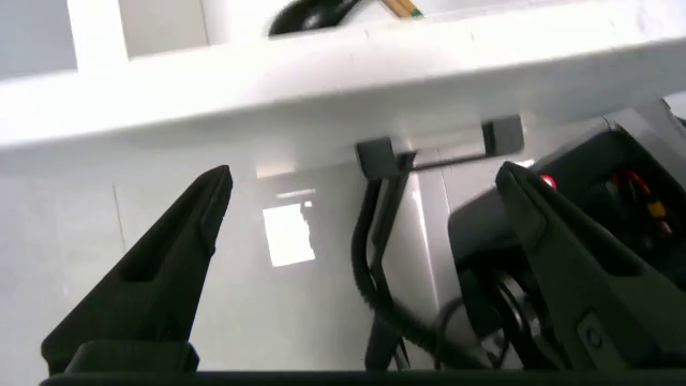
**Question:** From the camera, how far is the surface at (242,364), in m? Return JSON.
**Answer:** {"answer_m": 0.640}

**Question:** What's the camera depth reading for the surface at (519,178), in m? Return JSON.
**Answer:** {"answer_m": 0.119}

**Question:** Please give distance of the surface at (519,178) from the surface at (309,271). In m, please. Return JSON.
**Answer:** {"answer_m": 0.554}

**Question:** Checking: how far is the surface at (342,354) from the surface at (311,358), in m? Return JSON.
**Answer:** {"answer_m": 0.058}

**Question:** Where along the depth axis is the surface at (344,262), counting from the camera, in m? Return JSON.
**Answer:** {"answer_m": 0.641}

**Question:** Depth of the surface at (349,192) from the viewer, in m? Return JSON.
**Answer:** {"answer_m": 0.626}

**Question:** what is distance of the surface at (309,271) to the camera
In m, please. Return JSON.
**Answer:** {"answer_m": 0.641}

